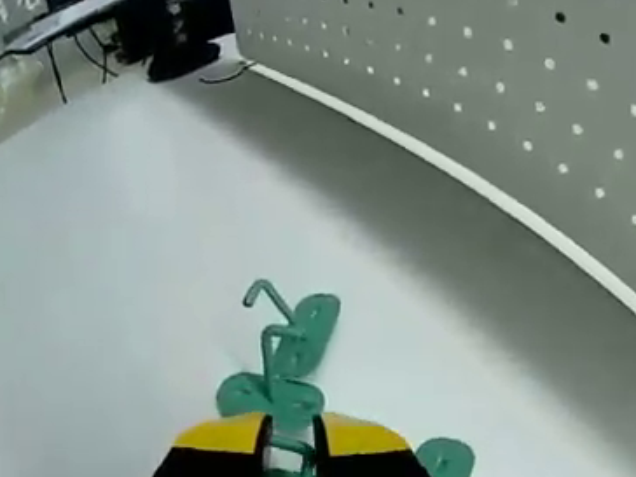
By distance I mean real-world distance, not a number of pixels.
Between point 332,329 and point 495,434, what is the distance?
0.091 m

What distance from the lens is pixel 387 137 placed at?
0.916ft

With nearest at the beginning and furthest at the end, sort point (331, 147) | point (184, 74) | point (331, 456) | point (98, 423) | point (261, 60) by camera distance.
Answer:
point (331, 456), point (98, 423), point (331, 147), point (261, 60), point (184, 74)

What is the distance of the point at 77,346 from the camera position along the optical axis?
16.4 cm

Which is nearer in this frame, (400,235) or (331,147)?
(400,235)

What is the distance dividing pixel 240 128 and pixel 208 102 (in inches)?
2.97

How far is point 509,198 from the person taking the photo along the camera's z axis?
0.225 metres

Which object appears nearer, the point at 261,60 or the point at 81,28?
the point at 261,60

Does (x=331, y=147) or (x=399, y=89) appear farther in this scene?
(x=331, y=147)

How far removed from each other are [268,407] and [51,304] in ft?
0.502

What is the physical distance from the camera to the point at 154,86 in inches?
15.68

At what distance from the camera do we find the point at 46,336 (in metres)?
0.167

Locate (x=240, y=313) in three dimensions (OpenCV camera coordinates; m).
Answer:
(-0.038, 0.038, 0.179)

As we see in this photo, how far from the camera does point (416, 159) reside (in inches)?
10.17

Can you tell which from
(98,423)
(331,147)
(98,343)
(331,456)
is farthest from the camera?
(331,147)

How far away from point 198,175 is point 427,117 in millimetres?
169

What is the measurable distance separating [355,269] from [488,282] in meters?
0.073

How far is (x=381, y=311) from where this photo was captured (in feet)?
0.580

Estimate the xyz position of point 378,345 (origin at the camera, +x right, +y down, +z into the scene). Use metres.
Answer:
(0.028, 0.049, 0.165)

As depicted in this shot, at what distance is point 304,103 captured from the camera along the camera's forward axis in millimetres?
325

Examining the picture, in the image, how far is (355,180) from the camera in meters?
0.246

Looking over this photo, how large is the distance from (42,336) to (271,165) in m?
0.194

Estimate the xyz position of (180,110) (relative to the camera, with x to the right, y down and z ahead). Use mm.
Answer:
(-136, -129, 339)
